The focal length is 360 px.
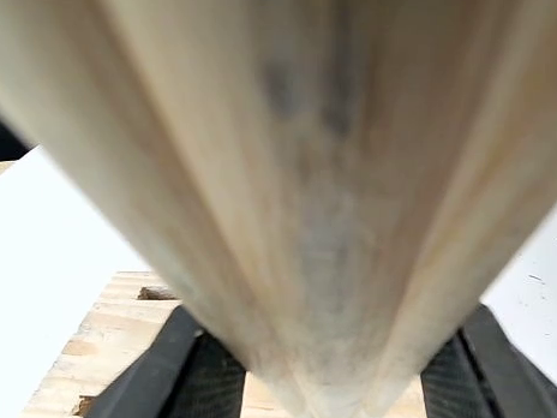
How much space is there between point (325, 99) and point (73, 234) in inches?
16.13

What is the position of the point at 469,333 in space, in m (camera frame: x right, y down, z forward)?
(0.035, 0.023, 0.061)

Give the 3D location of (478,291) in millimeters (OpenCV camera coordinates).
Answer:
(35, 14, 59)

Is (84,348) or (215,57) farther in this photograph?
(84,348)

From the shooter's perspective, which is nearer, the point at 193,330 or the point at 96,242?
the point at 193,330

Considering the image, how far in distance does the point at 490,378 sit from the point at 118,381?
63 mm

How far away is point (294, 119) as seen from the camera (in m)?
0.05

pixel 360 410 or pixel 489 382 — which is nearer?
pixel 489 382

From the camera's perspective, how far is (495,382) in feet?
0.17

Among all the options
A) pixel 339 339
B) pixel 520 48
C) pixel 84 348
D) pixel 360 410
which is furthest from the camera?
pixel 84 348

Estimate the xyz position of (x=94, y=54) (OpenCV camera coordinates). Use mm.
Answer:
(-21, -17, 48)

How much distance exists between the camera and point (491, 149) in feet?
0.16

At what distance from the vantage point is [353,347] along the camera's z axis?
6.4cm

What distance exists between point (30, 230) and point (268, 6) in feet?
1.48

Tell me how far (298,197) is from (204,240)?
0.02 metres

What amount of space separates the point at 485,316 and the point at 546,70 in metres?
0.04

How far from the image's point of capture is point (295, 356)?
6.8 cm

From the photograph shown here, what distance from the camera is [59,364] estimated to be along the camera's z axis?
0.612ft

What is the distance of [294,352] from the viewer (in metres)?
0.07

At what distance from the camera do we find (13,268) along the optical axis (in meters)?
0.37

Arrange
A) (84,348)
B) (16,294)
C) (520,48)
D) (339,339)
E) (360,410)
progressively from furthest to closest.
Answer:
(16,294) > (84,348) > (360,410) > (339,339) > (520,48)

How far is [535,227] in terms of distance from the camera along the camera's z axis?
0.05 meters
